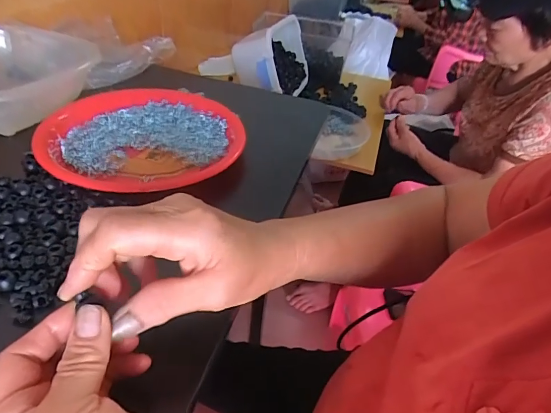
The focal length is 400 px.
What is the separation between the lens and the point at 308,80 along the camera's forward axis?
118.6cm

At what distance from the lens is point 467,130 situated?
101.6 cm

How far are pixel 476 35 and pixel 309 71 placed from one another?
3.876 feet

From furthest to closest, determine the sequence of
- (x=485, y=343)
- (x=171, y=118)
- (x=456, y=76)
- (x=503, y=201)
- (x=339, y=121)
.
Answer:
(x=456, y=76) > (x=339, y=121) > (x=171, y=118) > (x=503, y=201) > (x=485, y=343)

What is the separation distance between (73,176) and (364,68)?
134.9cm

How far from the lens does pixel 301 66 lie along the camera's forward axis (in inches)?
45.87

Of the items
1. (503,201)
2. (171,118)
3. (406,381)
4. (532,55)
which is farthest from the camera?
(532,55)

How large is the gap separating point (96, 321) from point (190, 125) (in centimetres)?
34.5

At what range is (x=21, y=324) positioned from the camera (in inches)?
11.24

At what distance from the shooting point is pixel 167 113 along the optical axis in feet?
1.72

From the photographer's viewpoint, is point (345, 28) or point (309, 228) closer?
point (309, 228)

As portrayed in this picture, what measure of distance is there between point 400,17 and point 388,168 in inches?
60.71

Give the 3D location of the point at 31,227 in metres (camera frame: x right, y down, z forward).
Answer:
(-0.216, 0.018, 0.351)

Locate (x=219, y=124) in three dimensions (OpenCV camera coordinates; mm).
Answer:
(-73, -106, 514)

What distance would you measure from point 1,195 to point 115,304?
228mm

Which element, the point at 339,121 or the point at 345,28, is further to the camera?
the point at 345,28

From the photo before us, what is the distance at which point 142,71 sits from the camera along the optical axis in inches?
25.40

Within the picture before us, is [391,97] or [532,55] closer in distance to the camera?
[532,55]

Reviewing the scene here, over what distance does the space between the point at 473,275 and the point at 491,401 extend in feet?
0.28

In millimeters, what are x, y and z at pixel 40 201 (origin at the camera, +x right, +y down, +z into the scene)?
(-222, -5, 374)

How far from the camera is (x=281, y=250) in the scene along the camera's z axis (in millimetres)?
269

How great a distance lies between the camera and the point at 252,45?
3.278 feet

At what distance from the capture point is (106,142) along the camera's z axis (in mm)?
470
